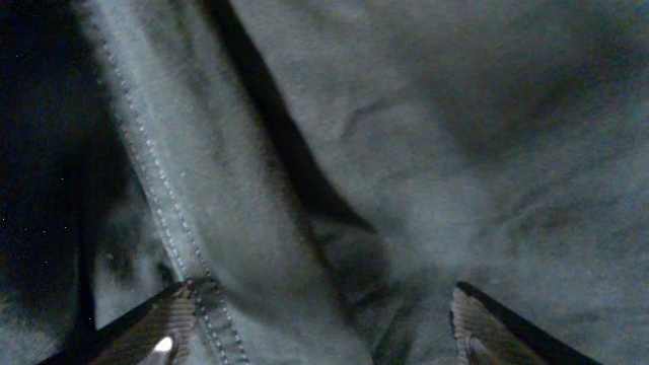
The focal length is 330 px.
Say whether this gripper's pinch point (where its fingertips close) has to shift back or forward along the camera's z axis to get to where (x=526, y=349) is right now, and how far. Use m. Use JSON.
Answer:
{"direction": "back", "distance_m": 0.033}

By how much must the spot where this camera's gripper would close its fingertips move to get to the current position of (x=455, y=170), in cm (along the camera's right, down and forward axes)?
(4.3, -3.8, 1.1)

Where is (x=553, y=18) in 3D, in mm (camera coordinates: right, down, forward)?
(63, -46, 91)

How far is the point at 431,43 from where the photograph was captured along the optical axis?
94mm

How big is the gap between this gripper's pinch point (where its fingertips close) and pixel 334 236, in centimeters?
2.4

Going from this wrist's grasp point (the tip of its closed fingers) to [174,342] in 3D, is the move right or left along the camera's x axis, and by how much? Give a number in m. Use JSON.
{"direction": "left", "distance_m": 0.038}

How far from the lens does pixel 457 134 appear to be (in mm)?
103

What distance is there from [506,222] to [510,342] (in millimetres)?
55

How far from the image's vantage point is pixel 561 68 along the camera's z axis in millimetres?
95

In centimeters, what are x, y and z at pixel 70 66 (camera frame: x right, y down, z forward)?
(-7.4, -3.4, 9.4)

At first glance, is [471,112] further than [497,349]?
Yes

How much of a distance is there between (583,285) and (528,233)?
0.102ft

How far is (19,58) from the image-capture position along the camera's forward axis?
0.09m

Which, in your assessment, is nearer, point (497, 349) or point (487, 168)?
point (497, 349)

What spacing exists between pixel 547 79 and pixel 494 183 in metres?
0.03

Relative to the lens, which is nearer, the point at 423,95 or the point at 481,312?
the point at 481,312

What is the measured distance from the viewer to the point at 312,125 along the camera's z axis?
0.10 metres

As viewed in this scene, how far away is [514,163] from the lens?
106 mm

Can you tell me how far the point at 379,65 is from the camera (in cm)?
9.6

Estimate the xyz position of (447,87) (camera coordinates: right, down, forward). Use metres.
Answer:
(0.037, -0.029, 0.098)

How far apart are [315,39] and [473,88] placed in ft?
0.16

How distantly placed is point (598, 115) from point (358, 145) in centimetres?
7.5

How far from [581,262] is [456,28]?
0.313 ft

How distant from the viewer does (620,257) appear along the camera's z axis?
0.387 feet

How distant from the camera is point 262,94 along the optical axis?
0.321 ft
